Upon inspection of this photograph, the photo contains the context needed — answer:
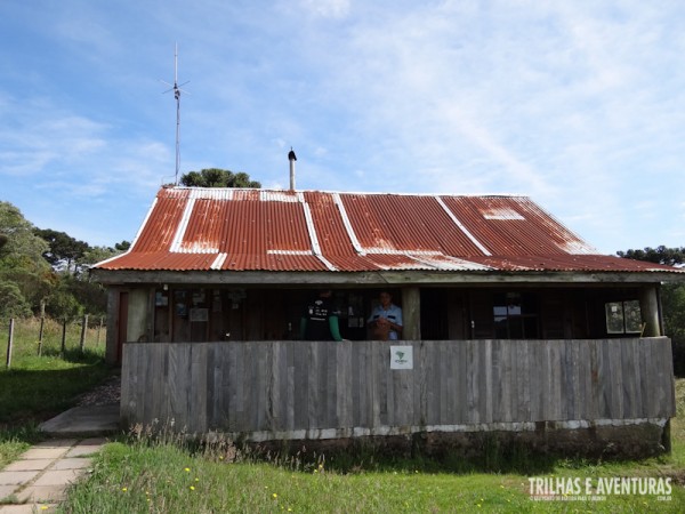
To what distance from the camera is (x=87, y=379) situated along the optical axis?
448 inches

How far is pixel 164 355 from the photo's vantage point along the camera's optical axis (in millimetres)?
6953

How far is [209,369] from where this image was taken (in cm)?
703

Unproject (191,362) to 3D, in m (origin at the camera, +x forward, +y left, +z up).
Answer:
(6.99, 2.06, -1.44)

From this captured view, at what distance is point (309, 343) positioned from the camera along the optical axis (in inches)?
286

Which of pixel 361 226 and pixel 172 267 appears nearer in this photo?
pixel 172 267

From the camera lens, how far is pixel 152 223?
32.7 feet

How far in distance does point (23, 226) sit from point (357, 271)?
90.2 feet

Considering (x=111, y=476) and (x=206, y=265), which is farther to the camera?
(x=206, y=265)

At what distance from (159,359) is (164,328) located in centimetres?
280

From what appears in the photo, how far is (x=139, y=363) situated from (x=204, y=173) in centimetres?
2499

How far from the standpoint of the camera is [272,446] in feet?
23.1

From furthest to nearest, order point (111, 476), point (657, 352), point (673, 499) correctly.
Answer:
point (657, 352)
point (673, 499)
point (111, 476)

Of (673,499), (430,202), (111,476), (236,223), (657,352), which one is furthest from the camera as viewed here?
(430,202)

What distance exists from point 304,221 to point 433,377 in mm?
4641

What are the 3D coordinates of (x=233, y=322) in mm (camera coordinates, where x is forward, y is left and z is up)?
(9773, 2079, -1251)

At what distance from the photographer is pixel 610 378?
7914mm

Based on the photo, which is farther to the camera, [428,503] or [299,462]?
[299,462]

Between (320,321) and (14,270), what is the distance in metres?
22.6

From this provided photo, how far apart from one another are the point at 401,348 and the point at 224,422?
2665mm

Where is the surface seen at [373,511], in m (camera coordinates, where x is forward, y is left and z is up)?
(4.76, -0.29, -2.36)

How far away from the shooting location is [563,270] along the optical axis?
7.81 m

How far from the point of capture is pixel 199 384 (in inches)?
274
